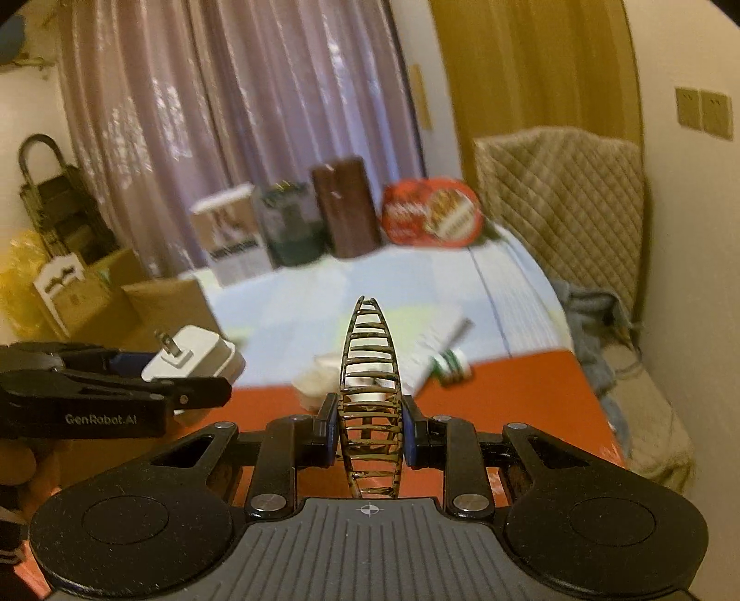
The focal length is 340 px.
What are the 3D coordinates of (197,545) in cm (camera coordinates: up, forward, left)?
(-3.6, 4.2, 2.8)

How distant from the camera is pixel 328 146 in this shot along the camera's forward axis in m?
1.382

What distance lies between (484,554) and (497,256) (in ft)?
1.899

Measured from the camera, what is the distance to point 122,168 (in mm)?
1399

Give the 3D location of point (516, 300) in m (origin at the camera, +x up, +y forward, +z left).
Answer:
(0.028, 0.457, -0.207)

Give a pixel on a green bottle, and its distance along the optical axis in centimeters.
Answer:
(451, 364), 35.1 centimeters

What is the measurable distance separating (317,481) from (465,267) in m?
0.414

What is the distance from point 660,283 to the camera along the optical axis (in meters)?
0.643

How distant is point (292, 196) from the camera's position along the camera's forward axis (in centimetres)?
63.6

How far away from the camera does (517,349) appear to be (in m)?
0.378

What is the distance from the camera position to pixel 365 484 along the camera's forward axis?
11.2cm

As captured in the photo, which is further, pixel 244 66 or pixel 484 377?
pixel 244 66

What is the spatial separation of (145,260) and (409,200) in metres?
1.772

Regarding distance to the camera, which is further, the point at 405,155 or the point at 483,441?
the point at 405,155

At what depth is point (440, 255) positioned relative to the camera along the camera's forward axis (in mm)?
612

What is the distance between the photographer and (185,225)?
1.618 metres

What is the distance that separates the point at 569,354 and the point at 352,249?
1.487 ft
